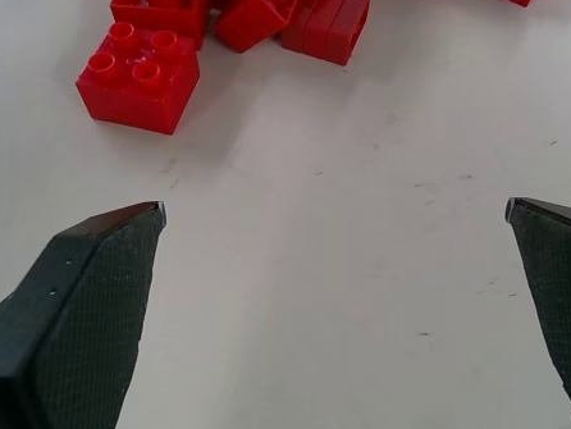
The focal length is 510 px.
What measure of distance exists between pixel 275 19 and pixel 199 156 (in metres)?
0.060

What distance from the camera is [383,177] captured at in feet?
0.589

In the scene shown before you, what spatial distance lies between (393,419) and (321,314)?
3.6 centimetres

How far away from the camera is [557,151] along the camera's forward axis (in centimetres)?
18.7

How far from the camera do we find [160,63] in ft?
0.585

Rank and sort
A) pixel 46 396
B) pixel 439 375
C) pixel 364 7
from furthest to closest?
pixel 364 7 > pixel 439 375 > pixel 46 396

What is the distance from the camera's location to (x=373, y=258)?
165 millimetres

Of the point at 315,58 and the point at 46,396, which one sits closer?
the point at 46,396

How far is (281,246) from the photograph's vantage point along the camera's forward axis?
168mm

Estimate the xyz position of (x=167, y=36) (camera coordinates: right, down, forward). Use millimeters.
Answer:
(-42, -64, 181)

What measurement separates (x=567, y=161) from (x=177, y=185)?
14.5 centimetres

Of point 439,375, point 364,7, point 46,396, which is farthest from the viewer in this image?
point 364,7

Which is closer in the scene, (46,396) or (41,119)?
(46,396)

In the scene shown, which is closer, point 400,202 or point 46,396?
point 46,396

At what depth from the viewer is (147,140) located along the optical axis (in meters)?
0.186

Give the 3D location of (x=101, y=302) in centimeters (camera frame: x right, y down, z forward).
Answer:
(-2.6, 1.3, 7.5)

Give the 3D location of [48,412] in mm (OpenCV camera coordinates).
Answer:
(-28, 23, 62)

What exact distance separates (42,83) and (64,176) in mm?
45

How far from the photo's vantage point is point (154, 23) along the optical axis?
0.186 meters

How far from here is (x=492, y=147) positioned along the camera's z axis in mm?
188

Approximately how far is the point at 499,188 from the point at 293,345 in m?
0.093

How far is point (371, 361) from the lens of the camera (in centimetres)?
15.0

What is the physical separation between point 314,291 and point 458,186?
66 mm
